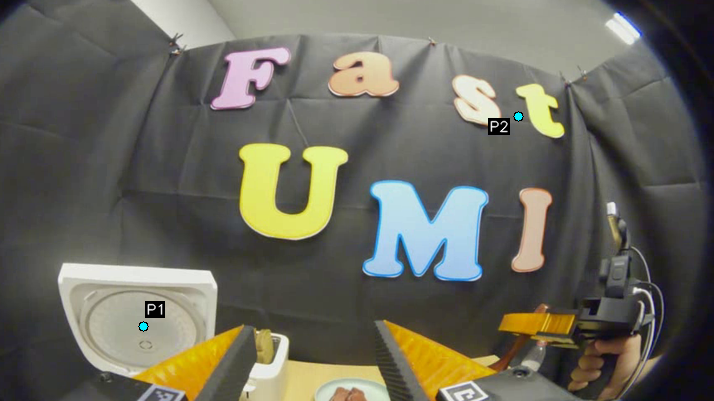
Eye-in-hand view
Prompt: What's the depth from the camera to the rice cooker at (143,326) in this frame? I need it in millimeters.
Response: about 276 millimeters

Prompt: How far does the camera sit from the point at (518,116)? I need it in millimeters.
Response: about 806 millimeters

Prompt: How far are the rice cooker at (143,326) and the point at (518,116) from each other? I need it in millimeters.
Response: about 1233 millimeters

